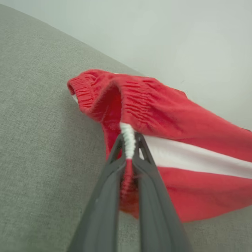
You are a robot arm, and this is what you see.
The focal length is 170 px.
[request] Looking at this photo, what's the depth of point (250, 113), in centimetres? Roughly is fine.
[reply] 72 centimetres
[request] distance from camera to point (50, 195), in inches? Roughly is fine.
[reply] 5 inches
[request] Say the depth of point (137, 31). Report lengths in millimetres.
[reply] 532 millimetres
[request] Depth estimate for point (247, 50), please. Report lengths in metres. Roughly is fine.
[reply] 0.57 metres
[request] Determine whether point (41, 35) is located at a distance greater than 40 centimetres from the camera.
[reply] No
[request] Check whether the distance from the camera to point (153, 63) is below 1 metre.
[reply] Yes
